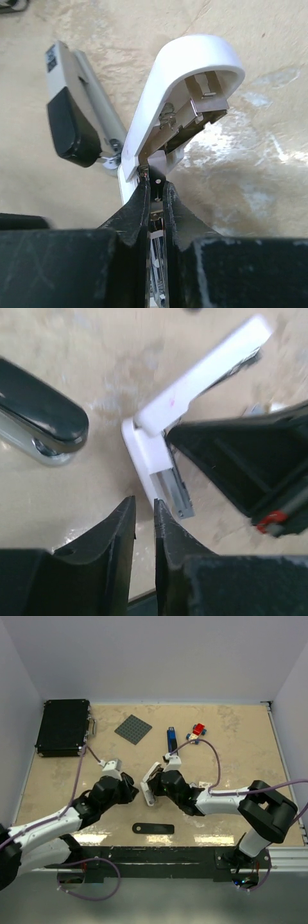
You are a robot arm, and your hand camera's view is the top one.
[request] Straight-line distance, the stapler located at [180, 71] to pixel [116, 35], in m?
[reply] approx. 0.216 m
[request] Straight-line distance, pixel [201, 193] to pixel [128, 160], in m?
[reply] approx. 0.082 m
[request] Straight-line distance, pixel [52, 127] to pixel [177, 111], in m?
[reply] approx. 0.129 m
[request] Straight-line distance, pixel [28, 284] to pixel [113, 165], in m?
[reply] approx. 0.200 m
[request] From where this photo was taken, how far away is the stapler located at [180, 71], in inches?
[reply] approx. 2.9 in
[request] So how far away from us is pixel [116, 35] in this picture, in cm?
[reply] approx. 26.1 cm
